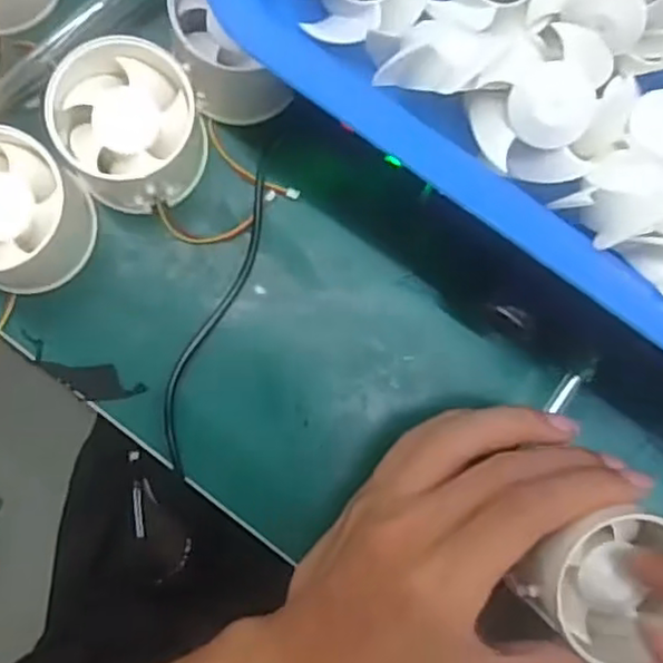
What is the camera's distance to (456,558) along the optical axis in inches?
9.40

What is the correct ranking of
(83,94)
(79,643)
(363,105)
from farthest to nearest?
(79,643)
(83,94)
(363,105)

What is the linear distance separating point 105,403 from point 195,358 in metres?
0.04

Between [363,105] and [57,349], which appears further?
[57,349]

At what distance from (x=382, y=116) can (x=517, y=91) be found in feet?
0.13

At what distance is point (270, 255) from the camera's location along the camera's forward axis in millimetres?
309

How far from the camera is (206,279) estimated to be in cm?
30.5

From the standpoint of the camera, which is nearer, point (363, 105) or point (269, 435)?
point (363, 105)

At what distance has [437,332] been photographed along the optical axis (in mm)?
314

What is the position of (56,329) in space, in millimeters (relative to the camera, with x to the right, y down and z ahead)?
(-113, -1, 298)

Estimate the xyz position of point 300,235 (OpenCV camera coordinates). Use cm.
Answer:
(-1.3, -4.1, 31.1)

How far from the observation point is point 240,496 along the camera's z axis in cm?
30.6

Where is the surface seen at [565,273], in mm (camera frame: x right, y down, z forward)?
(70, -18, 226)

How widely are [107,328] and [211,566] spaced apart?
18.3 centimetres

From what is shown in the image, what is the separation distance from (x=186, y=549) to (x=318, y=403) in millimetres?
177

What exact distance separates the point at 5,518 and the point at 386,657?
88.4 cm

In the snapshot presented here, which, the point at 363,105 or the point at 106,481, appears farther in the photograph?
the point at 106,481

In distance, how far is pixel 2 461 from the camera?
990 millimetres

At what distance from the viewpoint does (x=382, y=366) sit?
0.31 metres

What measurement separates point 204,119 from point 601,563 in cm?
22.2

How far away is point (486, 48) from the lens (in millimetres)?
219

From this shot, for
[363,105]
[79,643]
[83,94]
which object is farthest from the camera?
[79,643]

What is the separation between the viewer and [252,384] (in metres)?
0.31
